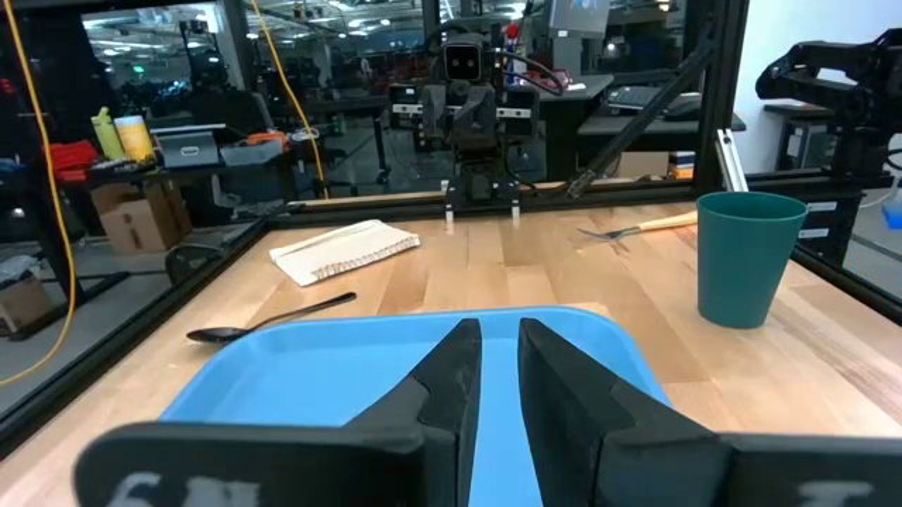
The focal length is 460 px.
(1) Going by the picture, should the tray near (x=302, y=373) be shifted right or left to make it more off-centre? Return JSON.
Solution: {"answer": "left"}
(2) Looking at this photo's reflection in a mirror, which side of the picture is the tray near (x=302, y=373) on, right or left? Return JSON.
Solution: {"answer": "right"}
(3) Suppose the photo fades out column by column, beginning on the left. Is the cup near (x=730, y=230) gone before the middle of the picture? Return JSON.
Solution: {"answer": "no"}
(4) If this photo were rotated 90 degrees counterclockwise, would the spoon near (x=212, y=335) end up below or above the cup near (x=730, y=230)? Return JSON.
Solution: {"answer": "below"}
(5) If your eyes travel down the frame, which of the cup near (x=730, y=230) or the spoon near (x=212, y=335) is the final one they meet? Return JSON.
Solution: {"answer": "the spoon"}
